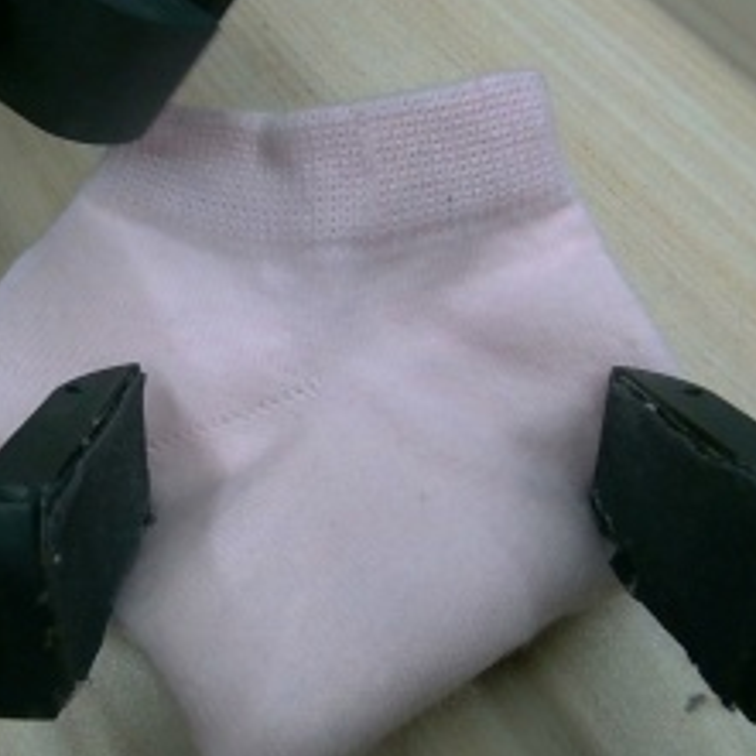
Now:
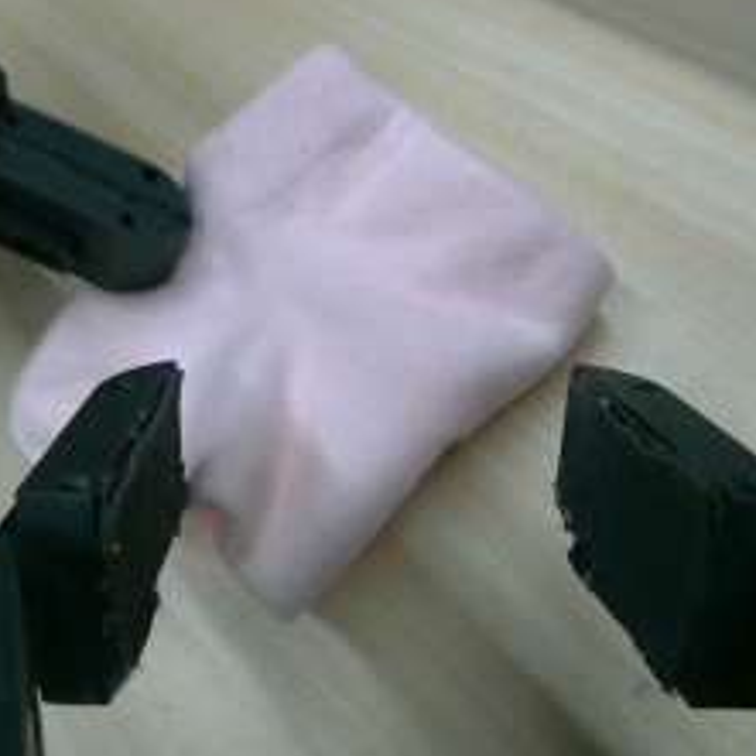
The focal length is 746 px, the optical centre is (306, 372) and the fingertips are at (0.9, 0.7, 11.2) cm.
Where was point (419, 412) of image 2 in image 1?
[541, 584]
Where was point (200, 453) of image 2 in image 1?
[240, 570]
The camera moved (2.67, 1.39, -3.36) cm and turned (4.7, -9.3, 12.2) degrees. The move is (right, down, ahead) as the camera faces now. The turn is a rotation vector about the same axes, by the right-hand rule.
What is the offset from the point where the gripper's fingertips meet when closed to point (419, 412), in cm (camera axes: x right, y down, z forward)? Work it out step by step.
Same point in image 1: (541, 584)
Lens distortion: small
Corrected for the turn = (541, 584) rotated by (-4.7, 9.3, -12.2) degrees = (742, 596)
Shift in x = 742 - 419 = 323 px
Pixels from centre = 742 - 306 = 436 px
Depth = (focal length * move right - pixels from centre * move ahead) / shift = (746 * 2.67 - 436 * (-3.36)) / 323 = (1991.82 - (-1464.96)) / 323 = 3456.78 / 323 = 10.7 cm
Right of the camera = (x - centre x) * depth / focal length = (419 - 306) * 10.7 / 746 = 1.6 cm
Down from the camera = (y - centre y) * depth / focal length = (412 - 372) * 10.7 / 746 = 0.6 cm
From the fingertips = (right, down, depth) - fingertips = (1.6, 0.6, 10.7) - (0.9, 0.7, 11.2) = (0.7, -0.1, -0.5) cm
Would the fingertips close on that exact spot? yes
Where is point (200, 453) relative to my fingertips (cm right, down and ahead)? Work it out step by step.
Same point in image 1: (240, 570)
Lens distortion: small
Corrected for the turn = (240, 570) rotated by (-4.7, 9.3, -12.2) degrees = (412, 634)
Shift in x = 412 - 200 = 212 px
Pixels from centre = 412 - 306 = 106 px
Depth = (focal length * move right - pixels from centre * move ahead) / shift = (746 * 2.67 - 106 * (-3.36)) / 212 = (1991.82 - (-356.16)) / 212 = 2347.98 / 212 = 11.1 cm
Right of the camera = (x - centre x) * depth / focal length = (200 - 306) * 11.1 / 746 = -1.6 cm
Down from the camera = (y - centre y) * depth / focal length = (453 - 372) * 11.1 / 746 = 1.2 cm
From the fingertips = (right, down, depth) - fingertips = (-1.6, 1.2, 11.1) - (0.9, 0.7, 11.2) = (-2.5, 0.5, -0.1) cm
Would the fingertips close on that exact spot? maybe
